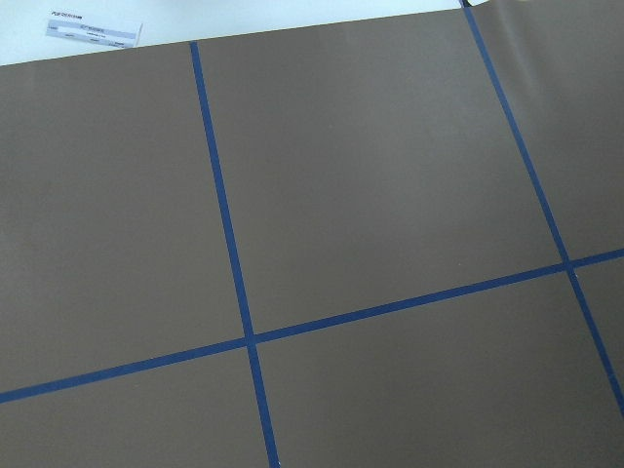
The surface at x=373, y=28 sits 645 millimetres from the camera.
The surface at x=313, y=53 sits 623 millimetres from the camera.
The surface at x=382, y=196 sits 573 millimetres from the camera.
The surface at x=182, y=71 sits 596 millimetres from the camera.
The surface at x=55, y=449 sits 459 millimetres from the camera.
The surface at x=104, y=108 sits 571 millimetres from the camera.
